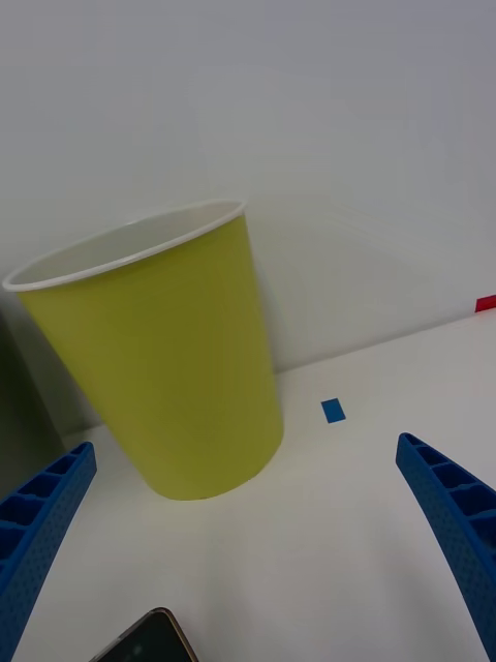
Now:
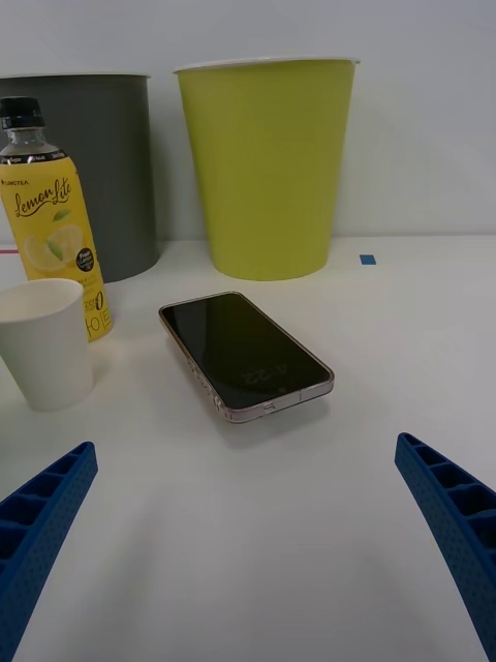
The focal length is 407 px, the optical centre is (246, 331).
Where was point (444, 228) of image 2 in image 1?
[408, 325]
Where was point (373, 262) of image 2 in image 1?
[341, 413]
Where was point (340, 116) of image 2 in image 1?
[244, 280]
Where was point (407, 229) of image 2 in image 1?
[366, 338]
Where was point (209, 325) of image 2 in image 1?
out of view
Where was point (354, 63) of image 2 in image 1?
[243, 213]
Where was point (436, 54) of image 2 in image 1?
[338, 153]
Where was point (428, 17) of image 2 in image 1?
[315, 118]
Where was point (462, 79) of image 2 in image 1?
[376, 170]
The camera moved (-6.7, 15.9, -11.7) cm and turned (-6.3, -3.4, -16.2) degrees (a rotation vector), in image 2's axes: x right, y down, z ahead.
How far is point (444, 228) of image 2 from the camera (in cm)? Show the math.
Same point in image 1: (408, 325)
Lens distortion: small
With the camera's turn undone = (408, 325) rotated by (6.3, 3.4, 16.2) degrees = (438, 330)
Parallax in y = 330 − 228 = 102 px
Pixels from centre = 330 − 331 = -1 px
Depth = (focal length × move down − pixels from centre × move ahead) ÷ parallax = (407 × 15.9 − (-1) × (-11.7)) ÷ 102 = (6471.3 − 11.7) ÷ 102 = 6459.6 ÷ 102 = 63.3 cm
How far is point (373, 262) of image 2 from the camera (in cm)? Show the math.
Same point in image 1: (341, 413)
Lens distortion: small
With the camera's turn undone = (341, 413) rotated by (6.3, 3.4, 16.2) degrees = (344, 395)
Parallax in y = 395 − 262 = 133 px
Pixels from centre = 395 − 331 = 64 px
Depth = (focal length × move down − pixels from centre × move ahead) ÷ parallax = (407 × 15.9 − 64 × (-11.7)) ÷ 133 = (6471.3 − (-748.8)) ÷ 133 = 7220.1 ÷ 133 = 54.3 cm
